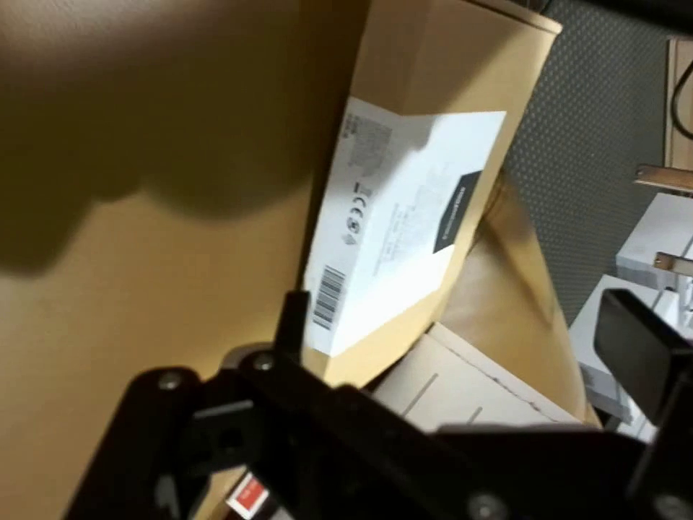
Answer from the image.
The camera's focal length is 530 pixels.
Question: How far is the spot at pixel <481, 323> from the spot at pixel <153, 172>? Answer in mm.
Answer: Approx. 328 mm

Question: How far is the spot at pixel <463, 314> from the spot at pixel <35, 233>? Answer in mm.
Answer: Approx. 333 mm

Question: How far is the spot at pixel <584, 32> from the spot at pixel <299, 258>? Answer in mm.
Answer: Approx. 1294 mm

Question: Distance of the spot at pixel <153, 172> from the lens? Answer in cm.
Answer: Approx. 21.9 cm

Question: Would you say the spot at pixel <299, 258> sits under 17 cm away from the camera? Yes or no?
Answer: No

